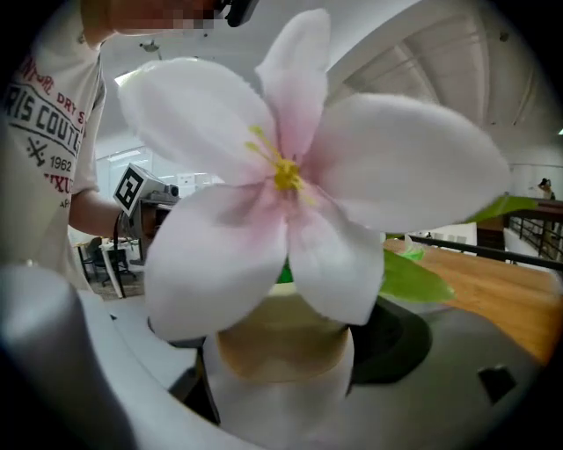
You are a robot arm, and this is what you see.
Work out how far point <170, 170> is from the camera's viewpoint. roughly 78 in
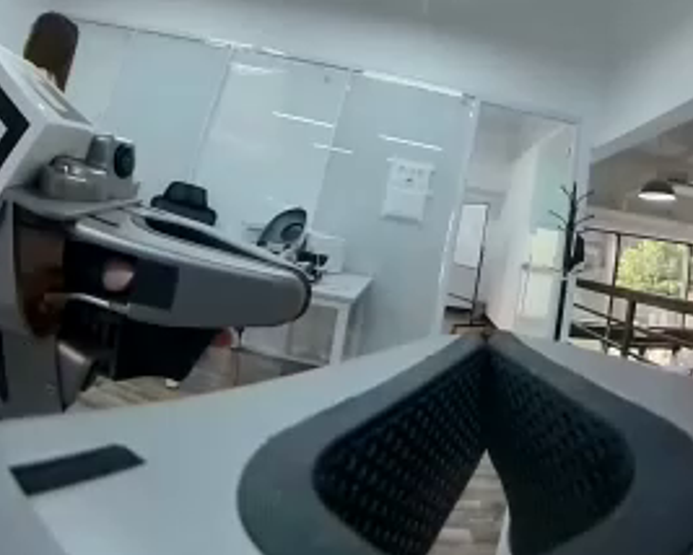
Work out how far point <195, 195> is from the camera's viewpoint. roughly 135 in
